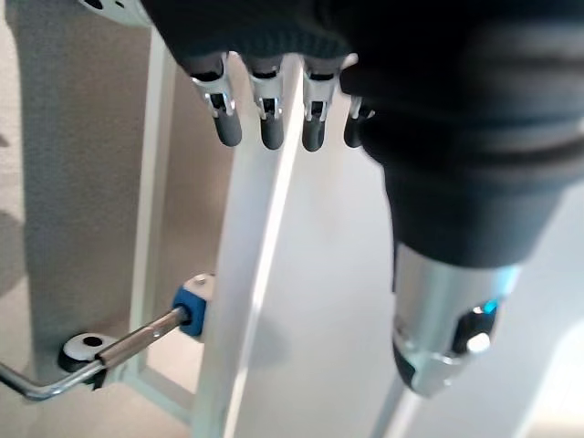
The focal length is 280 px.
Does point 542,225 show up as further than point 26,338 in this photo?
No

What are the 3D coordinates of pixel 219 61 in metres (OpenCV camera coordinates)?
(-0.029, -0.065, 0.107)

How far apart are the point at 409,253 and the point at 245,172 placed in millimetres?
144

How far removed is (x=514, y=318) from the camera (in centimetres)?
15.3

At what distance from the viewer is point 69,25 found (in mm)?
348

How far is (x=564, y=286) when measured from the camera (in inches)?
5.58

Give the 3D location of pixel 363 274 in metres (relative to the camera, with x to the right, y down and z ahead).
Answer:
(0.044, 0.026, 0.194)

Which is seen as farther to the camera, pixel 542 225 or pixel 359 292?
pixel 359 292

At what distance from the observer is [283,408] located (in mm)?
233

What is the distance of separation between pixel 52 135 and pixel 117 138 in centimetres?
8.3

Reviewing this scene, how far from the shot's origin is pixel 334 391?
22.1 cm

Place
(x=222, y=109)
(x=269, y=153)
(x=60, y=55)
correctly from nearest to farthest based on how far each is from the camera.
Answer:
(x=222, y=109), (x=269, y=153), (x=60, y=55)

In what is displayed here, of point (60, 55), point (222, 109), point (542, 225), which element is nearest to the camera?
point (542, 225)

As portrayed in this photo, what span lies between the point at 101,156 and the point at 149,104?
15.0cm

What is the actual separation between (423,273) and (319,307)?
0.522ft

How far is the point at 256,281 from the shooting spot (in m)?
0.218

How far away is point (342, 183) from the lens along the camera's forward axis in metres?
0.176

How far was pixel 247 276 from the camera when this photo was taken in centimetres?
21.9

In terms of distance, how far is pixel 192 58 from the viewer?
3.39 inches

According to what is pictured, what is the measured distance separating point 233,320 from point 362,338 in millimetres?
104

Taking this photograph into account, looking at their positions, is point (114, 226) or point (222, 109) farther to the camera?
point (114, 226)

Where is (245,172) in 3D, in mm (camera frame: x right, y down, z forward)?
(-35, -41, 187)

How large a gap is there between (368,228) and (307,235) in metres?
0.041
